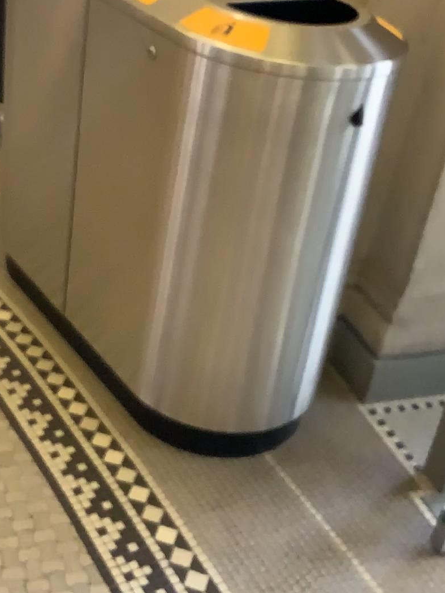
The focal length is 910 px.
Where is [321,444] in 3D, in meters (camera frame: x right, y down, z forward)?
(0.25, 0.37, 2.32)

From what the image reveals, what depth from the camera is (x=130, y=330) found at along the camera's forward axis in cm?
213

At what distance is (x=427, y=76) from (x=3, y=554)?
4.79ft

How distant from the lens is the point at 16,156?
2.36m

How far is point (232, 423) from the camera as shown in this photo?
2.13 meters

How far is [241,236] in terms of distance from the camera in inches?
73.0

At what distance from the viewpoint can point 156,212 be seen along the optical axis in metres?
1.91

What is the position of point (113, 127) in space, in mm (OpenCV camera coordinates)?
(-241, -376, 2006)

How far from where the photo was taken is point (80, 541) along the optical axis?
6.29ft

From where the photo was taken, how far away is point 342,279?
101 inches

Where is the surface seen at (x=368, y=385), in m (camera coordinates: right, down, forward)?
(0.39, 0.24, 2.46)

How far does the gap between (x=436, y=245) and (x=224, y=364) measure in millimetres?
688

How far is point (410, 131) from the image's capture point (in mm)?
2300

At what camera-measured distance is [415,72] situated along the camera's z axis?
7.36 feet

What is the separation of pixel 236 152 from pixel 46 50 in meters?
0.67
